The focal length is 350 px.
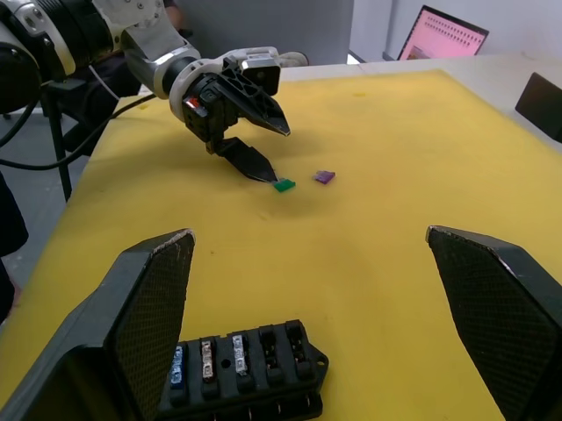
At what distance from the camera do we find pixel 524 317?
0.211 feet

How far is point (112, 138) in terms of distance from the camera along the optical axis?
40.5cm

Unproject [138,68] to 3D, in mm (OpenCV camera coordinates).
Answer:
(-141, -143, 343)

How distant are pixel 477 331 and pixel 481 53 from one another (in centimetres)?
105.5

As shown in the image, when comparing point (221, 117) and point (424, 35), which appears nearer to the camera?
point (221, 117)

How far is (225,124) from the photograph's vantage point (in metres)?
0.326

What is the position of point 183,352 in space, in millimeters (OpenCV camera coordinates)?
(-50, 72, 180)

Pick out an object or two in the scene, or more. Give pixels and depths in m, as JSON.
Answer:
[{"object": "fuse box", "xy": [241, 372], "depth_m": 0.168}]

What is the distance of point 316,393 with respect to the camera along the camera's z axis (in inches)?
6.99

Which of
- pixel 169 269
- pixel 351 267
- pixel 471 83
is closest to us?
pixel 169 269

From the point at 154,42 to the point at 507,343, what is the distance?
1.179ft

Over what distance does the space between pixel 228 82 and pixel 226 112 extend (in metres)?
0.028

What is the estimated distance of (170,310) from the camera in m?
0.084

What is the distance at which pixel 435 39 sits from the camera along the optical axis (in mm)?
992

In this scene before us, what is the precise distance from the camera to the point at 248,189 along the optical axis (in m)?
0.327

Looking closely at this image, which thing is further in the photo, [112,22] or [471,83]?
[471,83]

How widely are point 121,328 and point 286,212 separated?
0.245 metres

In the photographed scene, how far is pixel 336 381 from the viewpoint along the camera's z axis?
0.196m
